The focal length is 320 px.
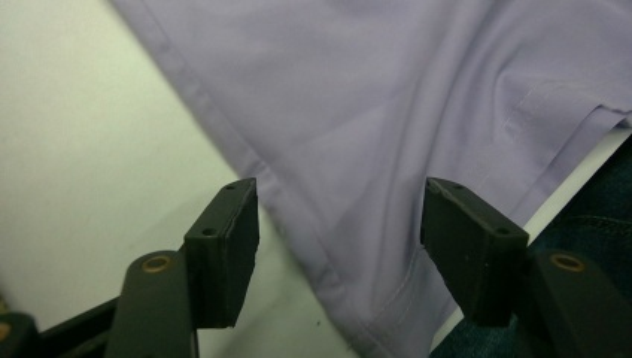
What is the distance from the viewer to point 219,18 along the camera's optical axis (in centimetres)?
14.2

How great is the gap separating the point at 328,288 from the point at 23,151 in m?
0.125

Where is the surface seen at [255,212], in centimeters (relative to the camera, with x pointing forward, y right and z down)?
(9.3, -1.7, 0.9)

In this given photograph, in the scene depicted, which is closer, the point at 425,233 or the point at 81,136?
the point at 425,233

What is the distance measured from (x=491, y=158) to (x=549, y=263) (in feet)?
0.244

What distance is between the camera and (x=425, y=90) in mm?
136

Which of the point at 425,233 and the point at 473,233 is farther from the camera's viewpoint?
the point at 425,233

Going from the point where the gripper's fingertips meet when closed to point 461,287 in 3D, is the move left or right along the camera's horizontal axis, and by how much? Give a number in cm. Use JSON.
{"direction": "right", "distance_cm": 2.5}

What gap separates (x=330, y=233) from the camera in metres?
0.117

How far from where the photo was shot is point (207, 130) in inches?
4.99

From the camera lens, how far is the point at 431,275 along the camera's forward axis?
0.114 metres

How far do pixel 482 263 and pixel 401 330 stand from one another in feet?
0.171

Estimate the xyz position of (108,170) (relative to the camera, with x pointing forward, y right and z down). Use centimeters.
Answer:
(12.1, -7.8, -0.3)

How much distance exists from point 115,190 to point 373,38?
12.2 centimetres

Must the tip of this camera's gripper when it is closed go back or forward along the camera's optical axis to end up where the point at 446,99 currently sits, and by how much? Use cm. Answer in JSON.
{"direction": "forward", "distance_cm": 2.2}

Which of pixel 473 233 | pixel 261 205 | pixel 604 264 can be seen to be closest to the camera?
pixel 473 233

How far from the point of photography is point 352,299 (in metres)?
0.111

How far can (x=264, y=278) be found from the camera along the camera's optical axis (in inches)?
4.41

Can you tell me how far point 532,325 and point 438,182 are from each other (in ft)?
0.141

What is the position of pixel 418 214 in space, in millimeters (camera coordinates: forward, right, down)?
(121, 39, 13)

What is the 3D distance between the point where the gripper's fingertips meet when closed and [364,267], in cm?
2.5

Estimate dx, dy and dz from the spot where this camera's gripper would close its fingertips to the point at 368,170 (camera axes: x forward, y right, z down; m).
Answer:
(0.011, 0.011, -0.011)

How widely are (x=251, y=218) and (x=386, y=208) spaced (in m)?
0.055

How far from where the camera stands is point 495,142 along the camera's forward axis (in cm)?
13.0

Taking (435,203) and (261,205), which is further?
(261,205)

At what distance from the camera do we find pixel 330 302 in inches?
4.35

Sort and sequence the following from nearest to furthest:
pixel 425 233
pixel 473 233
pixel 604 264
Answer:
pixel 473 233 < pixel 425 233 < pixel 604 264
